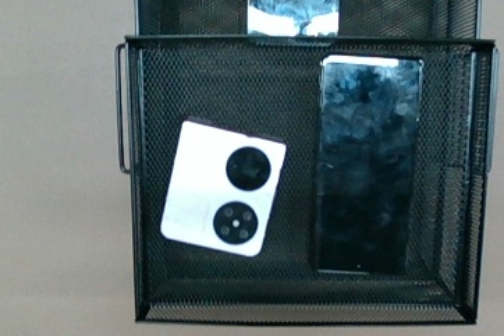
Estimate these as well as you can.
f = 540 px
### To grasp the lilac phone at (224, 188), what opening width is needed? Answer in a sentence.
The true width of the lilac phone at (224, 188) is 7.4 cm.

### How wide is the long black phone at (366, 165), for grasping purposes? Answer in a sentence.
The real-world width of the long black phone at (366, 165) is close to 7.0 cm.

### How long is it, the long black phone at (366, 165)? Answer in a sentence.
The length of the long black phone at (366, 165) is about 15.7 cm.

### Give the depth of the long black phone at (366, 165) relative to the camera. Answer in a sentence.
The distance between the lens and the long black phone at (366, 165) is 38.4 cm.

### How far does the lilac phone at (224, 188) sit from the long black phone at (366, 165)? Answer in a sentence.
The direct distance between the long black phone at (366, 165) and the lilac phone at (224, 188) works out to 10.2 cm.

